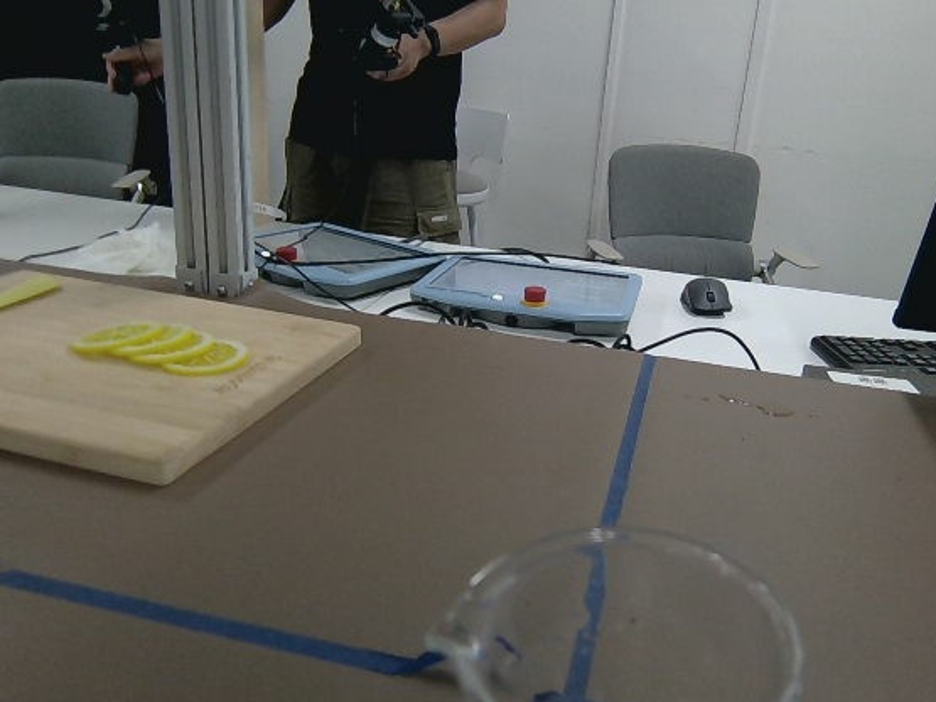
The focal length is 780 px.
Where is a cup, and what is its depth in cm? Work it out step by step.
Location: (594, 633)
Edges: (429, 635), (796, 635)
Apparent size = 796 - 429 = 367 px
Physical size ~ 16.0 cm
Depth = focal length * physical size / apparent size = 780 * 16.0 / 367 = 34.0 cm
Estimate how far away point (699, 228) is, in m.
2.179
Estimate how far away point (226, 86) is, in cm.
64.1
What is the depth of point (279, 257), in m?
1.083
